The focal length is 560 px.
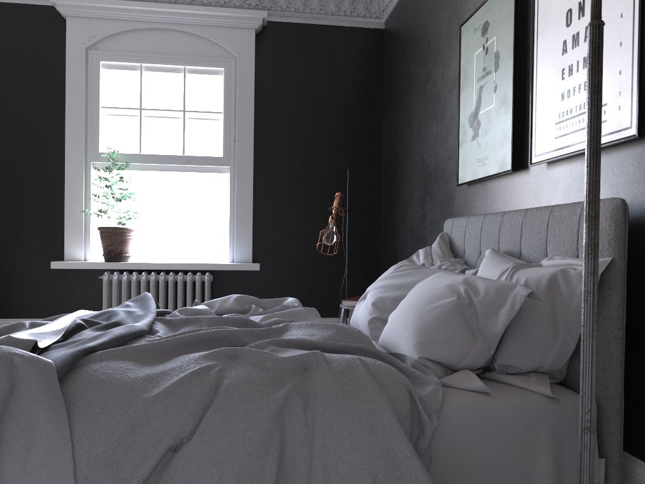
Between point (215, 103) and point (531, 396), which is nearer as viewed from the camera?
point (531, 396)

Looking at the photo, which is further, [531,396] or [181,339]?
[181,339]

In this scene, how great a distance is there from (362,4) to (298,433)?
529 cm

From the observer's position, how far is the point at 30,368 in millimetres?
1725

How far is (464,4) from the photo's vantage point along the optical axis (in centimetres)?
382

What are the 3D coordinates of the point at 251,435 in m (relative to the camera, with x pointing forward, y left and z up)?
(1.75, 0.22, -0.57)

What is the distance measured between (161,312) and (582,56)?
245 cm

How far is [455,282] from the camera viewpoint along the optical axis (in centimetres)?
229

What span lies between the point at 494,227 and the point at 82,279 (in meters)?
4.33

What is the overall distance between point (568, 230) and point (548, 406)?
0.72 meters

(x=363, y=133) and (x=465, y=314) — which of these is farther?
(x=363, y=133)

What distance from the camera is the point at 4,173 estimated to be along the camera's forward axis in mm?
5553

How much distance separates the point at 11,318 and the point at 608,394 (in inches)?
215

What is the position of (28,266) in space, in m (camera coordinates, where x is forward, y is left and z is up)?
(5.60, 2.94, -0.14)

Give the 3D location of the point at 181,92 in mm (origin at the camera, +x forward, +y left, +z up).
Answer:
(5690, 1441, 1638)

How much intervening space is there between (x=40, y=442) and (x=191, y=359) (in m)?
0.55

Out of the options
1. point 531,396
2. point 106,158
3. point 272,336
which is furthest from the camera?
point 106,158

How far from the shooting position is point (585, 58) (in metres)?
2.36

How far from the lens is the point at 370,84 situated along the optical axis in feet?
19.8

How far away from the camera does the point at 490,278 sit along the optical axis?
248 centimetres

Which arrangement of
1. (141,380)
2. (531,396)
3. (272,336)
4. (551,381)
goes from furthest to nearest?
(272,336), (551,381), (531,396), (141,380)

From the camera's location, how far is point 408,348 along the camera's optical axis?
7.35 ft

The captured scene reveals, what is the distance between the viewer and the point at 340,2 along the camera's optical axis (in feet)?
19.5
